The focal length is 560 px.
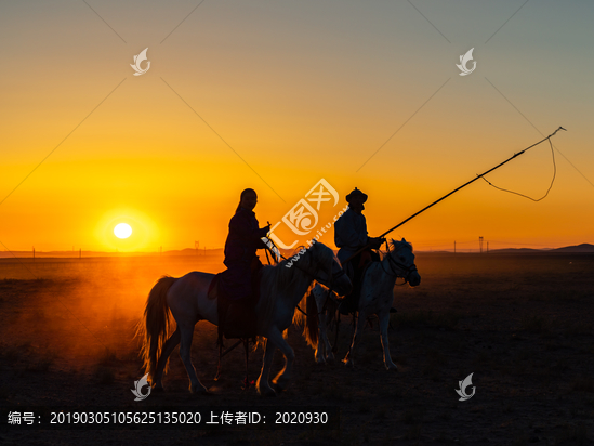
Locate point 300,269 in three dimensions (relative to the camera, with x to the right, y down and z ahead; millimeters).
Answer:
(50, 705, 8602)

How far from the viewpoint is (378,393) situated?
9184 mm

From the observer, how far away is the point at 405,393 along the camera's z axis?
9.09 m

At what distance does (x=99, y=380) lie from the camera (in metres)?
9.79

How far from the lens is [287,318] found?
28.1 feet

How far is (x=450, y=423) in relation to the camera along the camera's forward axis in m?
7.43

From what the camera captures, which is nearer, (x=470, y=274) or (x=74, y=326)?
(x=74, y=326)

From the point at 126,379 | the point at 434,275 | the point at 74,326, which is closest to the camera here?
the point at 126,379

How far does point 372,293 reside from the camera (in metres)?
11.1

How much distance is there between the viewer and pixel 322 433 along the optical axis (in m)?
6.97

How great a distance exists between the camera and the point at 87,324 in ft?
55.6

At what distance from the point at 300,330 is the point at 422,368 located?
21.3 ft

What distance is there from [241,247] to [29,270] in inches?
3156

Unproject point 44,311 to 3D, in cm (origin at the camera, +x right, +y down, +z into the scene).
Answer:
(-846, 296, 1900)

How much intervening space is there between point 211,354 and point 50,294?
628 inches

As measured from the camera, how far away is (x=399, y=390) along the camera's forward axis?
9.26m

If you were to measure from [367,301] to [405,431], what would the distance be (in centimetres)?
413

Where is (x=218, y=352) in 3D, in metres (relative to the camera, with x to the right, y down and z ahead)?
(-1.81, 2.97, 12.95)

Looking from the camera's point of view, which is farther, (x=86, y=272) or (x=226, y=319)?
(x=86, y=272)

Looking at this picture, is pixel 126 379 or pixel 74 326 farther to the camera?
pixel 74 326

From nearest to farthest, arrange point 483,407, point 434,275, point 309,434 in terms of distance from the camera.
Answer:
point 309,434 < point 483,407 < point 434,275

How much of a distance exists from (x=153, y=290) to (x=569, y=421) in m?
6.54

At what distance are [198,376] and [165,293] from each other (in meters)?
2.13
